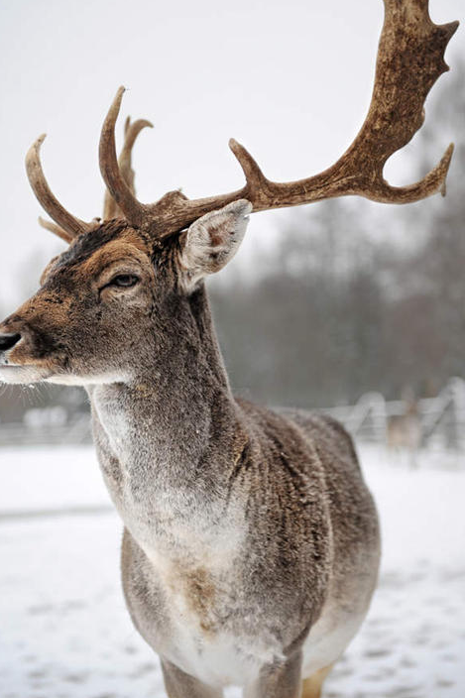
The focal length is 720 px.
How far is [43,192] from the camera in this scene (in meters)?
3.10

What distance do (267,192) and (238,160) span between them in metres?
0.17

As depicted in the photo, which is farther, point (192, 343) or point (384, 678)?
point (384, 678)

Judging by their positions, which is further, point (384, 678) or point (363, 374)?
point (363, 374)

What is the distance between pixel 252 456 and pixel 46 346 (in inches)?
35.1

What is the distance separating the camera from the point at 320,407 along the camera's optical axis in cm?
2702

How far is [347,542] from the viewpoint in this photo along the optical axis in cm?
328

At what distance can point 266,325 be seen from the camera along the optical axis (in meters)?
29.6

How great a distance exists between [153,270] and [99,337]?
1.11 ft

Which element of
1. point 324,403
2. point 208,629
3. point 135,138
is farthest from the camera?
point 324,403

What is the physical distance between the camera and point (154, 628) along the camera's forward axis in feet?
8.99

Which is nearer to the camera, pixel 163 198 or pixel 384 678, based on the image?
pixel 163 198

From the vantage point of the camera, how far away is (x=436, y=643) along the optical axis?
4.70 metres

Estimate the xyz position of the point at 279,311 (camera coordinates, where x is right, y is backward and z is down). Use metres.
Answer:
(1.92, -29.75, -1.53)

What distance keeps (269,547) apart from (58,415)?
109 ft

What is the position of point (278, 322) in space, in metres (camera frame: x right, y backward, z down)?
(1.87, -29.70, -1.08)

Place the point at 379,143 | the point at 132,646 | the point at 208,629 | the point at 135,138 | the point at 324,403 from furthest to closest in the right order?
1. the point at 324,403
2. the point at 132,646
3. the point at 135,138
4. the point at 379,143
5. the point at 208,629

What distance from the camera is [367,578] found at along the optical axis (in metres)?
3.50

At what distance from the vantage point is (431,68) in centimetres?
311

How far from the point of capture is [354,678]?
4.32 metres

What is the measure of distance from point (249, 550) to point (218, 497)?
0.22 meters

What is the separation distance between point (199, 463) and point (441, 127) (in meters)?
16.1

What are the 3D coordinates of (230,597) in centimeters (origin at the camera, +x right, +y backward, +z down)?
(-1, -257, 87)
